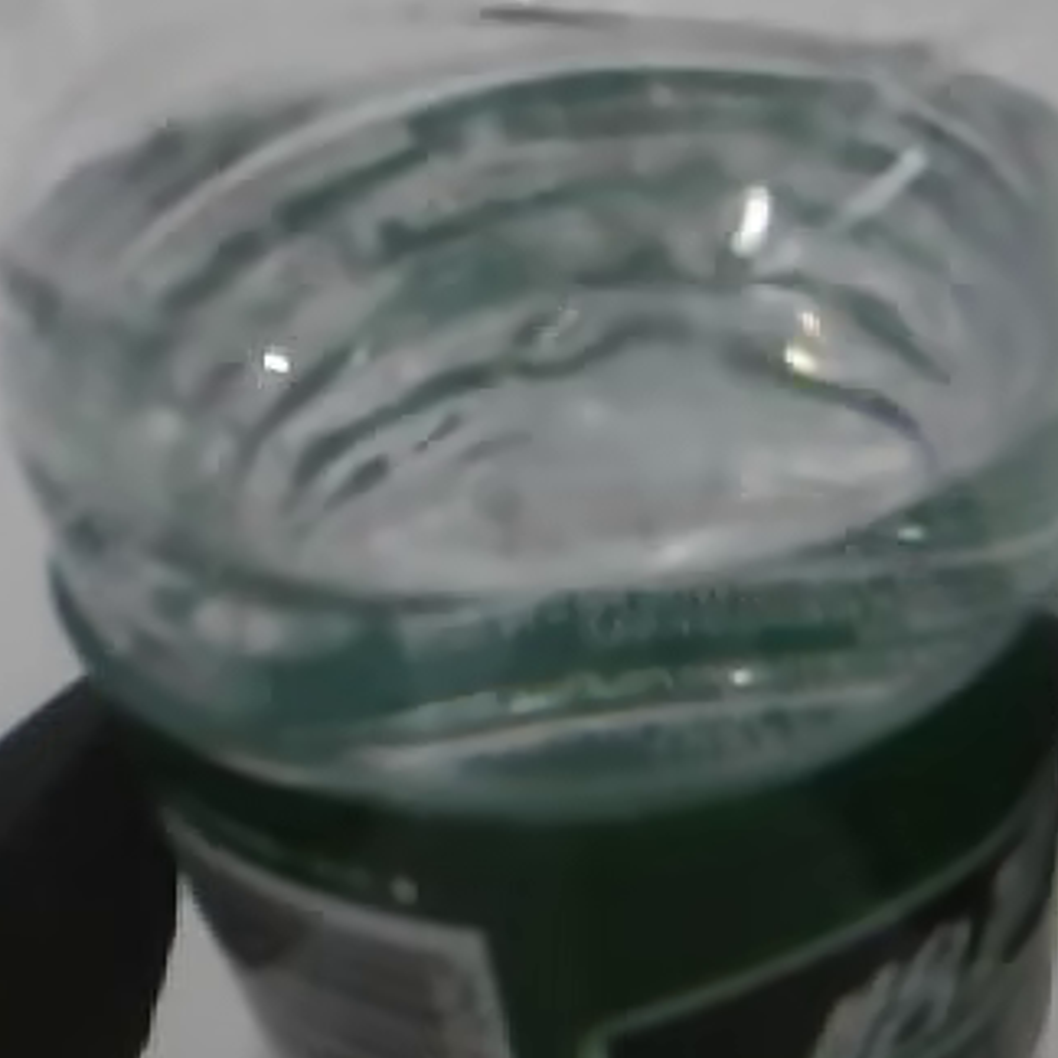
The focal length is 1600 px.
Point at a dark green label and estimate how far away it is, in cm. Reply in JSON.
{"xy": [726, 1010], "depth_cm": 8.2}
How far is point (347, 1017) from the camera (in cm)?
8.7
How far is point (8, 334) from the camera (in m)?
0.26
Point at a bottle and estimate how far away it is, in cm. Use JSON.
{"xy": [654, 831], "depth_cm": 7.3}
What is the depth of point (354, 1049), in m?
0.09
